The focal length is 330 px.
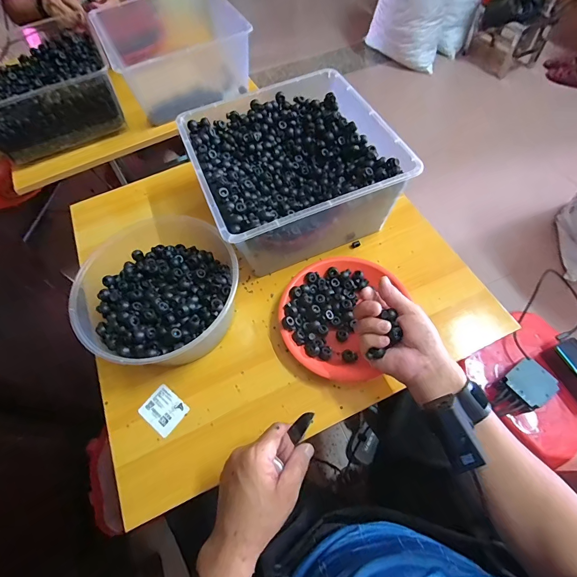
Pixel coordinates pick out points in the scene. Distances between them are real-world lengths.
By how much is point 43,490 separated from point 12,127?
0.705 metres

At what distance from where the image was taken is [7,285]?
25.96 inches

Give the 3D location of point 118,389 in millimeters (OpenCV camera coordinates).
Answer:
(-249, 147, 490)

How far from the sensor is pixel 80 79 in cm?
66.2

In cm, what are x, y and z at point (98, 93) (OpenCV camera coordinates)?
(-38.1, -39.0, 67.1)

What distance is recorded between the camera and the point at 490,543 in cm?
39.0

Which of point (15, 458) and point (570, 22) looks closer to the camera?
point (15, 458)

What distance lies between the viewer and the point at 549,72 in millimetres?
1410

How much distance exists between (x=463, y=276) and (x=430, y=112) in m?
1.339

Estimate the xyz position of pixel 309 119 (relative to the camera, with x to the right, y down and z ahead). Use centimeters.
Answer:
(3.8, -30.7, 60.6)

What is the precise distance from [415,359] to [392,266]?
0.218 meters

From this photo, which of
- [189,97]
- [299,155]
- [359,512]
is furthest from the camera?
[189,97]

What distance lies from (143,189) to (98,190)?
2.717 feet

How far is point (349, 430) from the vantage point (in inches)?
35.14

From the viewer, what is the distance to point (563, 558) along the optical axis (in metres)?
0.308

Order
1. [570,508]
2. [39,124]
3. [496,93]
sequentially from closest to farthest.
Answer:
1. [570,508]
2. [39,124]
3. [496,93]

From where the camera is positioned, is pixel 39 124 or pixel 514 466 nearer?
pixel 514 466

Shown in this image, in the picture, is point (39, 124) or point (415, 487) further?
point (39, 124)

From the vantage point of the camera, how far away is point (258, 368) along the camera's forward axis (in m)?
0.497

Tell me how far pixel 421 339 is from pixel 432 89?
5.135 feet

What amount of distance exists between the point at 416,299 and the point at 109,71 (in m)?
0.727

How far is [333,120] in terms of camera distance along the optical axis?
1.945 feet

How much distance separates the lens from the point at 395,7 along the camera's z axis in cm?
136.8
